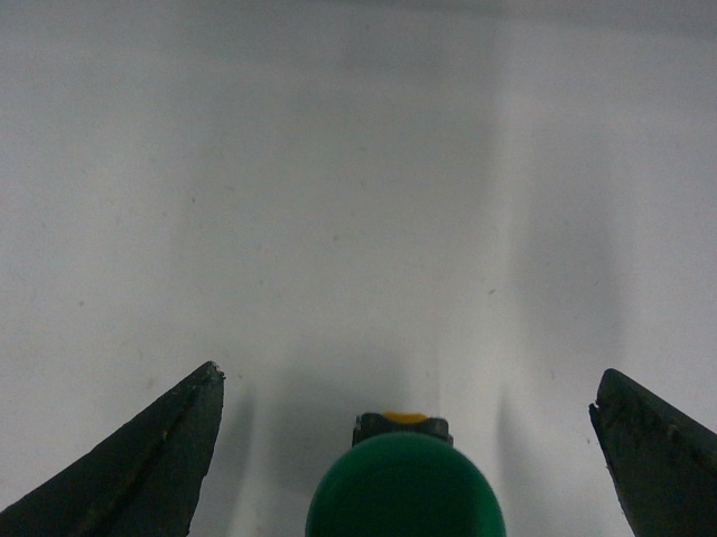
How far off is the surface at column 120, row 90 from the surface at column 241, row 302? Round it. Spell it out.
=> Twelve centimetres.
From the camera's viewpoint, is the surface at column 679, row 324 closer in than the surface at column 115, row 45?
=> Yes.
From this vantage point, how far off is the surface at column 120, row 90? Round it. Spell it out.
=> Twenty-one centimetres.
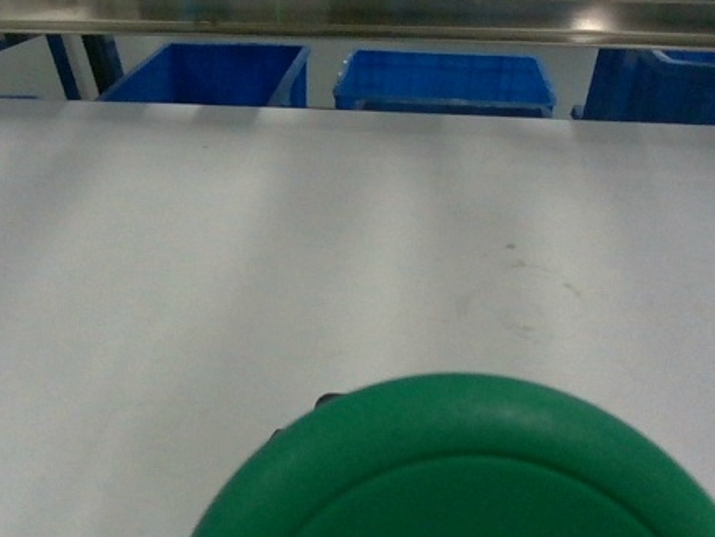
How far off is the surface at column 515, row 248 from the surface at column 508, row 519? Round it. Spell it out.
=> Forty centimetres.
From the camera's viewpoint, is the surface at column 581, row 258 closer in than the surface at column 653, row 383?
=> No.
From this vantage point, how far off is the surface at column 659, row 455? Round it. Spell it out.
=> Seven centimetres.
